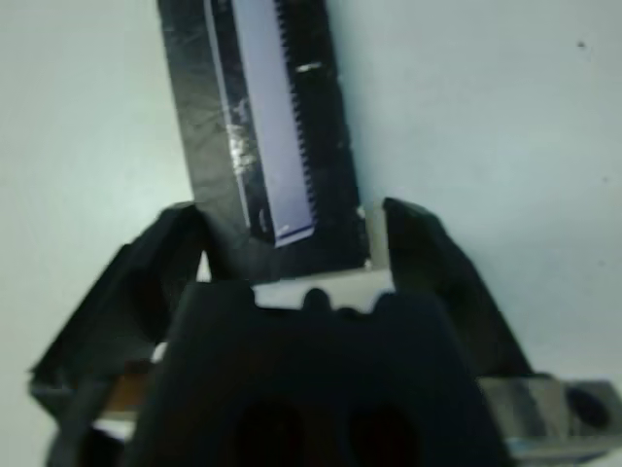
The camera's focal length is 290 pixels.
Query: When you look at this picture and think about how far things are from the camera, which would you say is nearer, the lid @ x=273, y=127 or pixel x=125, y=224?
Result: the lid @ x=273, y=127
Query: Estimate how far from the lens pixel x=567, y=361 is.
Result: Looks like 109 millimetres.
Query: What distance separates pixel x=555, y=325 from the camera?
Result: Close to 109 millimetres.
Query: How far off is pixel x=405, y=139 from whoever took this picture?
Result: I'd say 110 millimetres.
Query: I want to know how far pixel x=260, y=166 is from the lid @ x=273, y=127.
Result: Around 13 millimetres, point to point.
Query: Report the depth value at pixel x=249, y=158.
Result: That's 92 millimetres.
